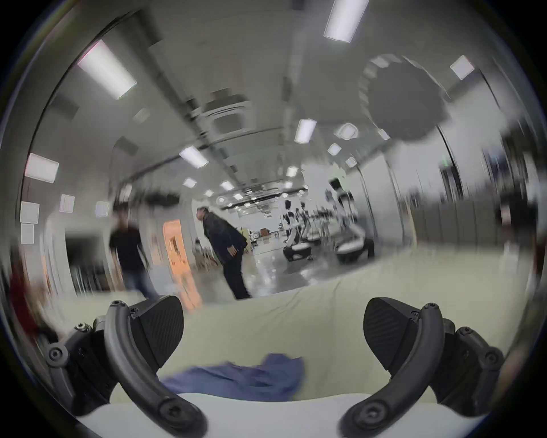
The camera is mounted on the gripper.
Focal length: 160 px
- the spot at pixel (213, 334) further than 0.34 metres from cam
- Yes
- distance the spot at pixel (367, 190) and the spot at pixel (353, 286)
A rough figure will do. Tell me briefly.
- That's roughly 3.1 metres.
- how far away is the spot at pixel (256, 218) from the camera in this shot
A rough figure will do. Tell me briefly.
- Its depth is about 8.4 metres.
- Relative to the camera, is the spot at pixel (367, 190) nearer than the spot at pixel (279, 91)?
- Yes
- Find the depth of the spot at pixel (376, 267). A rough figure will do. Tell me briefly.
- About 1.0 metres.
- If I'm looking through this camera, how far away is the spot at pixel (140, 163)? A rough figure will do. Tell me briefly.
- Roughly 5.7 metres from the viewpoint.
